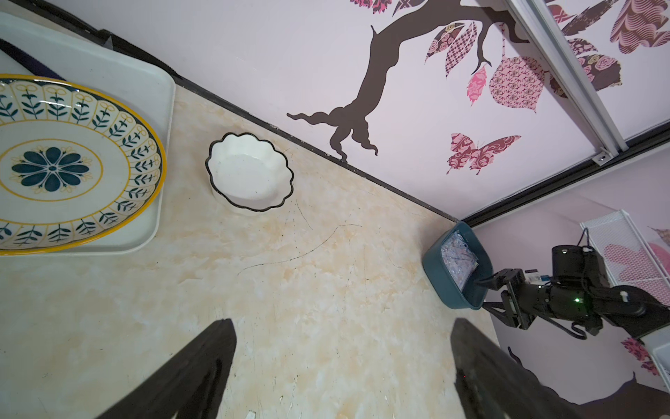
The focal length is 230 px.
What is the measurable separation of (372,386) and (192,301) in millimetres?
297

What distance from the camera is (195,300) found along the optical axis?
29.3cm

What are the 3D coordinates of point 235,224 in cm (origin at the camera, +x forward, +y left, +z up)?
(36.4, 15.8, -3.1)

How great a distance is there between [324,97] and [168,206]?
34.8cm

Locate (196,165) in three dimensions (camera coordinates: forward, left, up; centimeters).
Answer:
(37.2, 22.4, 5.6)

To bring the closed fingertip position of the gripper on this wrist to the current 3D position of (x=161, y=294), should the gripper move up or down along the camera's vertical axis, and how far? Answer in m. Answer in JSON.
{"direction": "down", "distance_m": 0.051}

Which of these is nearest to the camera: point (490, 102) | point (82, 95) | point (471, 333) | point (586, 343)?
point (471, 333)

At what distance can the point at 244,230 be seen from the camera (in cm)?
37.0

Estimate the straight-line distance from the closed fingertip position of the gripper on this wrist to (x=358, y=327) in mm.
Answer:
349

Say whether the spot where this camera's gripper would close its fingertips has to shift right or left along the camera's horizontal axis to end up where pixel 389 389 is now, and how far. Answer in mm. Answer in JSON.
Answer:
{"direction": "right", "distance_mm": 87}

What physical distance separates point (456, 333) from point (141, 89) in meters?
0.506

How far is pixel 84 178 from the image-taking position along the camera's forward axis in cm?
27.6

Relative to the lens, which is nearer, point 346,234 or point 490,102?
point 346,234

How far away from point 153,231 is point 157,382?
28.8 centimetres

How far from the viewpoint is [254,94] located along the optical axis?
1.600 ft

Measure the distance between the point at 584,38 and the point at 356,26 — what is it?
1.402 ft

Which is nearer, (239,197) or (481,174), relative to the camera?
(239,197)

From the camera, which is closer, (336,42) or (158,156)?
(158,156)

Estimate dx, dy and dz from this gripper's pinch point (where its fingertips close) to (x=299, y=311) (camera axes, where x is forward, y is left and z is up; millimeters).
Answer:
(266, 58, -107)

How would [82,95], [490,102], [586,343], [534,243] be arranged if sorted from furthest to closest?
[534,243] → [586,343] → [490,102] → [82,95]

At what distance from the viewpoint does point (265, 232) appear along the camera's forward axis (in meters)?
0.389

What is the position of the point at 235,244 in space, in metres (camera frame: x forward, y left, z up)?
(0.352, 0.153, -0.059)

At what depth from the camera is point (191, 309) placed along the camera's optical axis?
11.29 inches

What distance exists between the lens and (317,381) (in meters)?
0.331

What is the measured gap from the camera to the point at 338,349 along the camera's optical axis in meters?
0.369

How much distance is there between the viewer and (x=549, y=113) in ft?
1.824

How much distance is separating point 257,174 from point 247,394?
0.983ft
